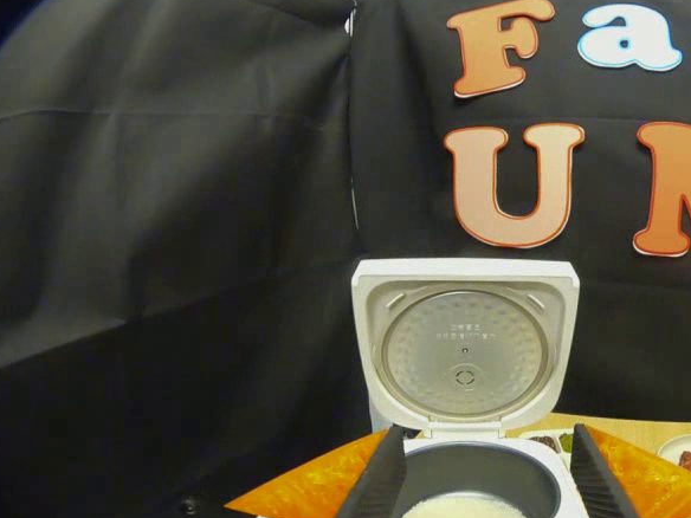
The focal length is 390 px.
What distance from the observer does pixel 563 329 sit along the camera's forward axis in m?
0.33

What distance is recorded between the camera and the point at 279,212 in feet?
2.83

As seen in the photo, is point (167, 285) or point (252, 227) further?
point (252, 227)

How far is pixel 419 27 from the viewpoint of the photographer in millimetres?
879

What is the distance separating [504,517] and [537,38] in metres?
1.05

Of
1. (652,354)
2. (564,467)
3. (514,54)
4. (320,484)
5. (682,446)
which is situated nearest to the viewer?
(320,484)

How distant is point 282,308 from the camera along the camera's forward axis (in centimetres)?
86.5

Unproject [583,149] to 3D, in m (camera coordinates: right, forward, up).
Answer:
(0.460, 0.626, 0.268)

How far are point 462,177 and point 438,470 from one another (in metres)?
0.70

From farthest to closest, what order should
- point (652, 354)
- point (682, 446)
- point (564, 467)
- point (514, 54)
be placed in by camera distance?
point (514, 54)
point (652, 354)
point (682, 446)
point (564, 467)

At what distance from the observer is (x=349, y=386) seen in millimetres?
1057

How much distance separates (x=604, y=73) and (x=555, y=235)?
0.43m

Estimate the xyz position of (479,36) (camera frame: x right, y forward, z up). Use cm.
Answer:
(27.3, 76.5, 65.1)

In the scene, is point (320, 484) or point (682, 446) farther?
point (682, 446)

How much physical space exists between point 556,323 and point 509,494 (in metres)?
0.28

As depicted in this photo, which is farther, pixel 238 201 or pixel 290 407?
pixel 290 407

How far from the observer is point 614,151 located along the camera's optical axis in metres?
0.58

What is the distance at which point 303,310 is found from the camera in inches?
36.31

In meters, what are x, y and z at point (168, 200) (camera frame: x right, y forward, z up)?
(-0.327, 0.621, 0.117)

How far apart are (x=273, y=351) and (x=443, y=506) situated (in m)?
0.54

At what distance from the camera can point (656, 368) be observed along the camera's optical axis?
0.55 meters

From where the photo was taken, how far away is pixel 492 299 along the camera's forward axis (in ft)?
1.15

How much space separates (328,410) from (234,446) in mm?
342
